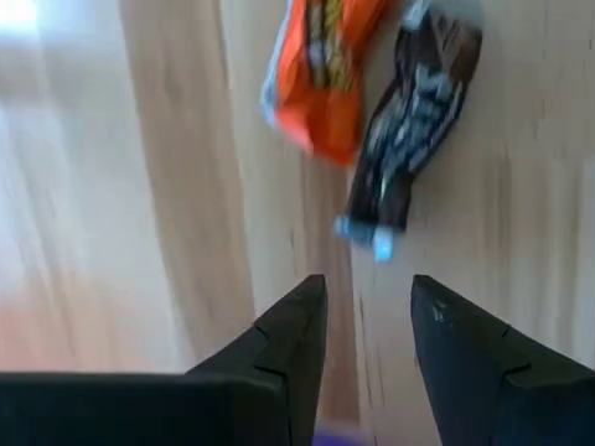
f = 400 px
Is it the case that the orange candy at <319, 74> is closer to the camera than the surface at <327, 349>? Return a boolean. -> True
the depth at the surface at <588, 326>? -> 13.1cm.
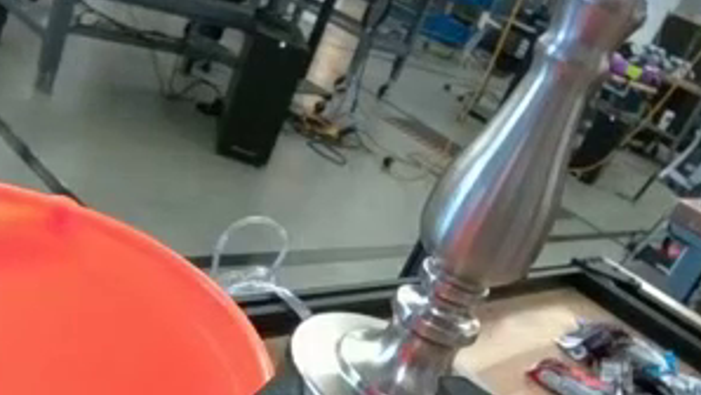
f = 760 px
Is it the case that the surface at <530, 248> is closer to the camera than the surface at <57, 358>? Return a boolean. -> False
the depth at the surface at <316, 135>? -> 448.2cm.
